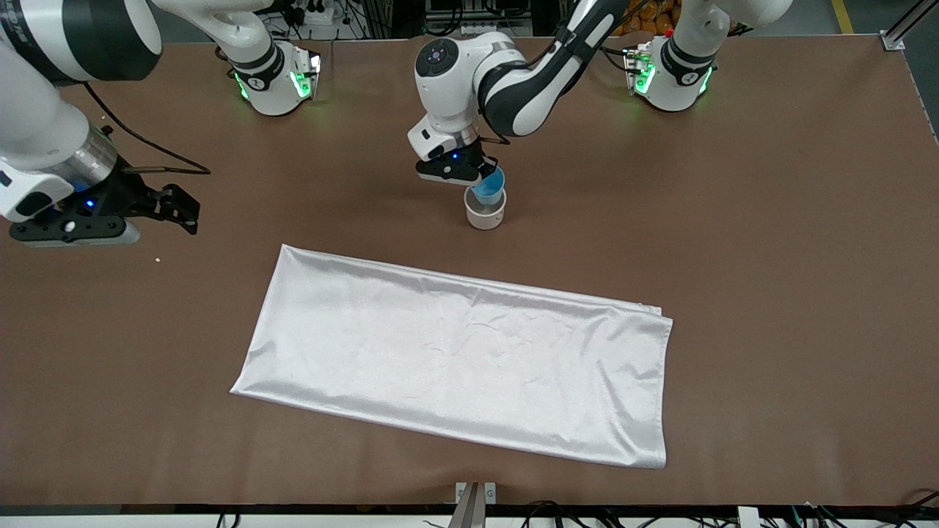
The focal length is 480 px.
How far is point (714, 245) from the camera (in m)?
1.124
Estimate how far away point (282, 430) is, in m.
1.006
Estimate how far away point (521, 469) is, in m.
0.964
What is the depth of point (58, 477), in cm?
98.2
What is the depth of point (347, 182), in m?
1.208
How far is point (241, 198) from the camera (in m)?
1.195
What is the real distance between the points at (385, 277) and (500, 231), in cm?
28.9
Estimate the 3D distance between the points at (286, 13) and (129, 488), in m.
2.034
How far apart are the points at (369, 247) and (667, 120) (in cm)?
82.4
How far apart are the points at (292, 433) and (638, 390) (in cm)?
72.3
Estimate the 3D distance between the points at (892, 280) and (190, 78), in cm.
181.3
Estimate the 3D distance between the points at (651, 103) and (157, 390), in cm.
135.5
